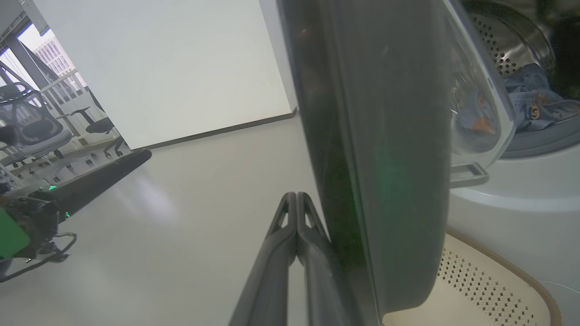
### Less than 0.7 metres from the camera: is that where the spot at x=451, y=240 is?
yes

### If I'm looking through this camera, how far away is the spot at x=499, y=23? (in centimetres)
I'd say 49.8 centimetres.

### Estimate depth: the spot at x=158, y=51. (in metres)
The spot at x=158, y=51 sits about 1.729 metres away.

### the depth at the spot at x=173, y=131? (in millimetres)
Roughly 1920 millimetres.

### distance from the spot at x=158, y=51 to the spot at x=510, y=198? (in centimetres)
Looks like 221.5 centimetres.

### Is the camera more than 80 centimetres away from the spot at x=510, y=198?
no

